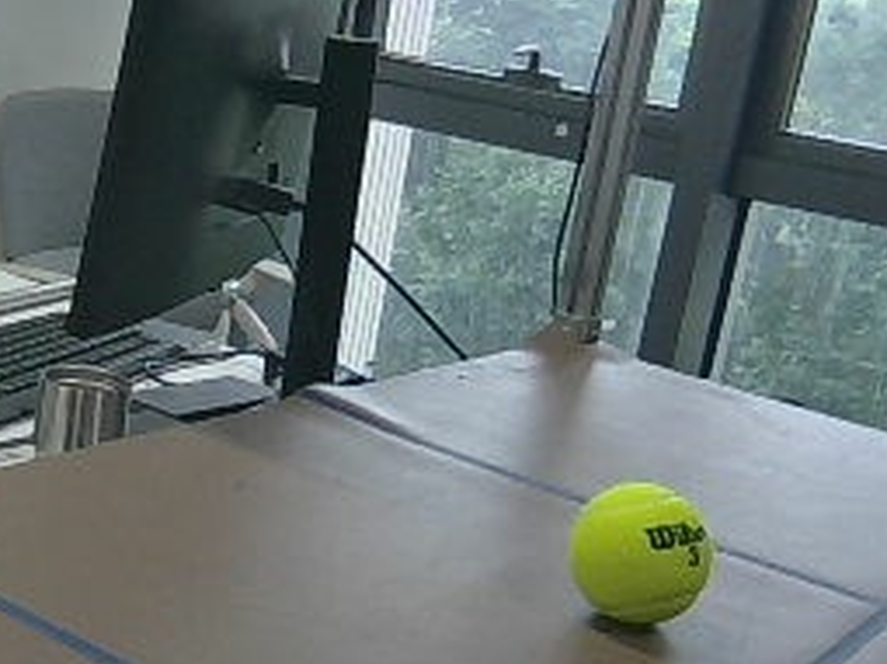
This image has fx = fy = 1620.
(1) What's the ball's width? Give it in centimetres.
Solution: 6.6
